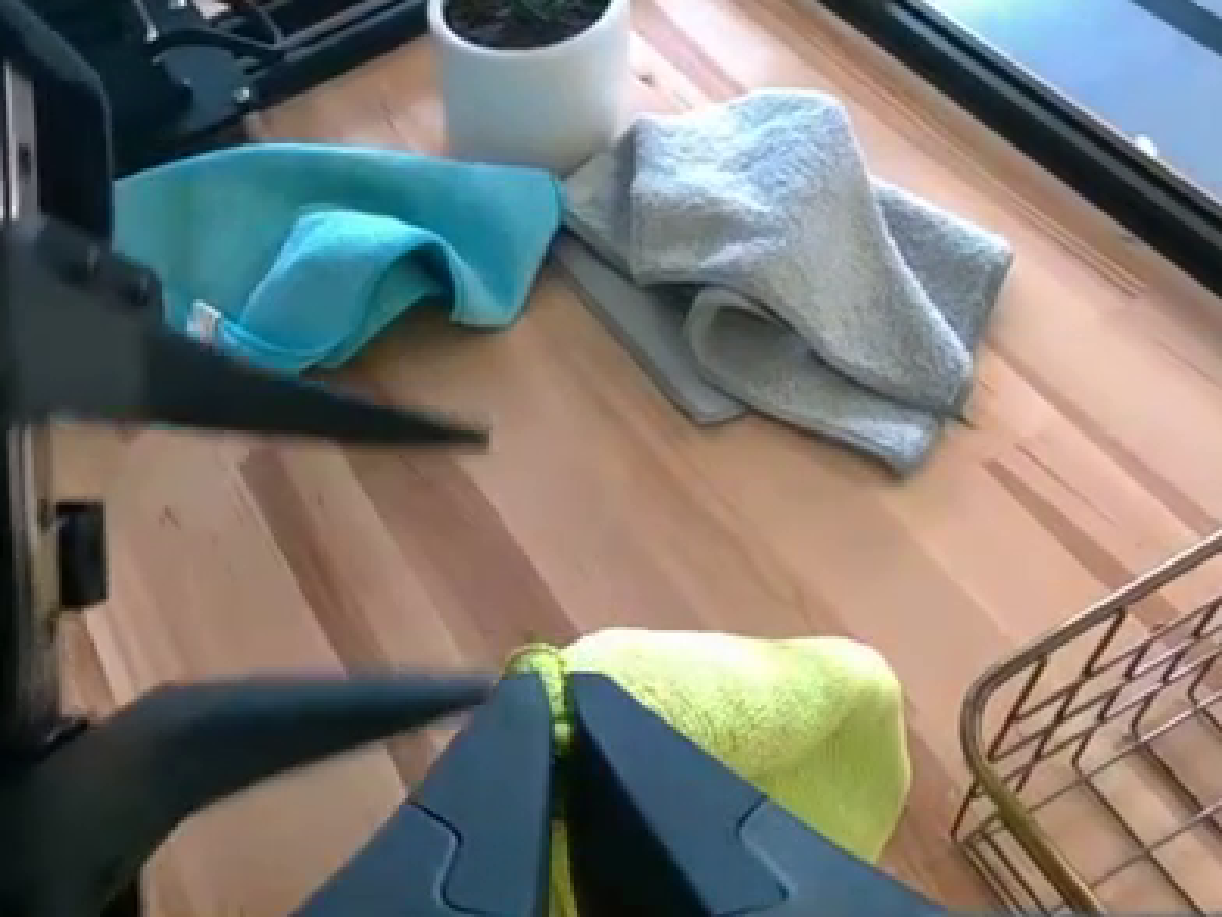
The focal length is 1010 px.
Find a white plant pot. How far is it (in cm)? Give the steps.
Position in the image: (528, 95)
Edge pixels: (437, 77), (628, 77)
Size in pixels = 628 - 437 = 191 px
Actual size ~ 9.5 cm
Depth = focal length * actual size / size in pixels = 1010 * 9.5 / 191 = 50.2 cm
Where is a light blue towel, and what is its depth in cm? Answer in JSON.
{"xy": [300, 241], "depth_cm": 46.7}
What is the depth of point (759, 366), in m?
0.441
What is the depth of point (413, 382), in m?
0.475
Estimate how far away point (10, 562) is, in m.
0.162
